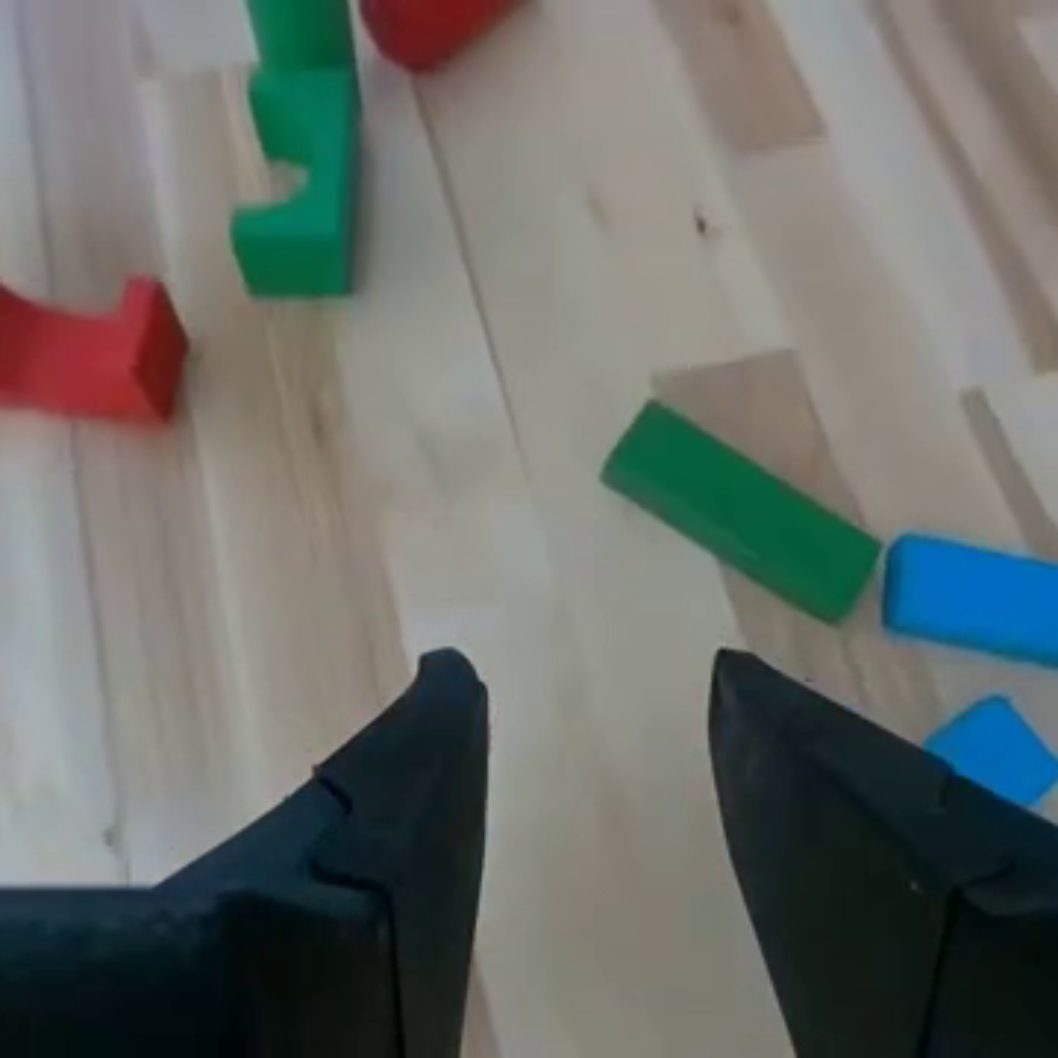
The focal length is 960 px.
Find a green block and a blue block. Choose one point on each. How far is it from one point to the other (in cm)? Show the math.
Green block: at (803, 553), depth ≈ 24.9 cm
Blue block: at (1018, 606), depth ≈ 24.6 cm
Gap in the image plane ≈ 5.7 cm
Depth gap = 24.9 − 24.6 = 0.3 cm
Total distance = √(gap in the image plane² + depth gap²) = √(5.7² + 0.3²) = 5.7 cm
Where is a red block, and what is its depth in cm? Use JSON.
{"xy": [13, 354], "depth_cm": 25.7}
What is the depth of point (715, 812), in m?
0.24
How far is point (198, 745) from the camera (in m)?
0.24
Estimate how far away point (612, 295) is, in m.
0.29
